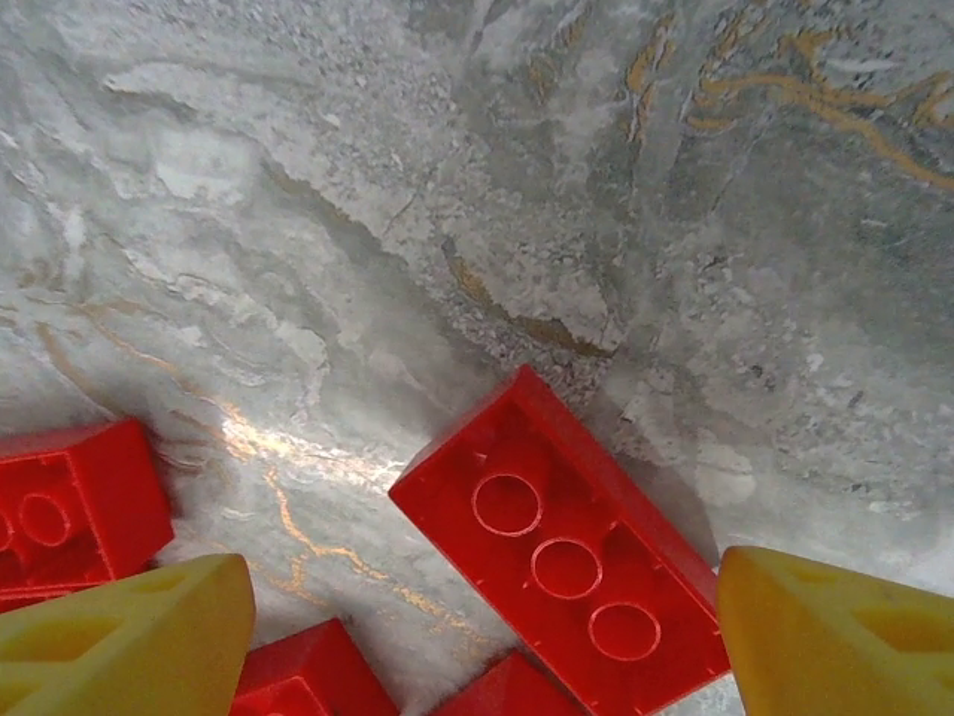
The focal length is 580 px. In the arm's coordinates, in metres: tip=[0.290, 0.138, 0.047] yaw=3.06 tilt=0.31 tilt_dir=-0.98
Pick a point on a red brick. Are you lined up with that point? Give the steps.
Red brick: pixel (567, 560)
Spot straight below the gripper: (497, 542)
Gap right in the picture ≈ 0.012 m
Gap up in the picture ≈ -0.004 m
Picture right, in the arm's axes = (cos(yaw), sin(yaw)) = (cos(3.06), sin(3.06)) = (-0.997, 0.082)
Picture up, in the arm's axes = (-sin(yaw), cos(yaw)) = (-0.082, -0.997)
Move = gap right × picture right + gap up × picture up = 0.012 × (-0.997, 0.082) + (-0.004) × (-0.082, -0.997) = (-0.012, 0.005) m
Target = tip + move = (0.290, 0.138) + (-0.012, 0.005) = (0.278, 0.143) m
Distance to move = √((-0.012)² + 0.005²) = 0.013 m
Lined up (within 0.02 m)? 0.013 < 0.02, so yes
